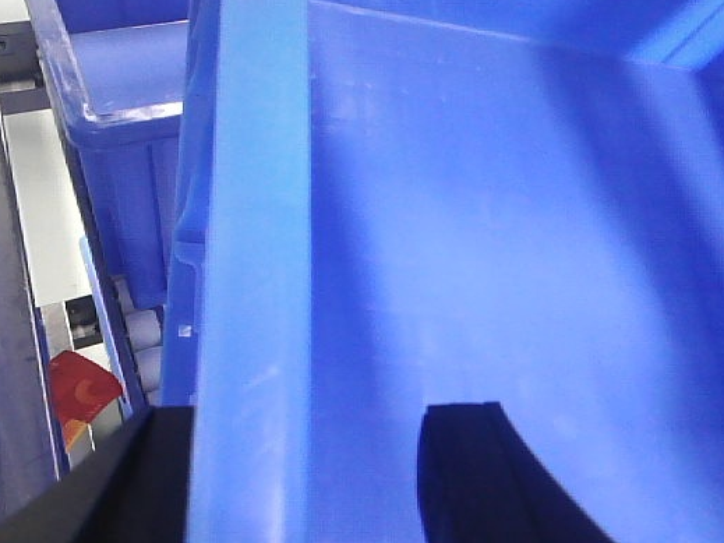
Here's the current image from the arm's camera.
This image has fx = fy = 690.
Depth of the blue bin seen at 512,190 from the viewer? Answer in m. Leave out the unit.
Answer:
0.324
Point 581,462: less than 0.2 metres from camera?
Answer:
No.
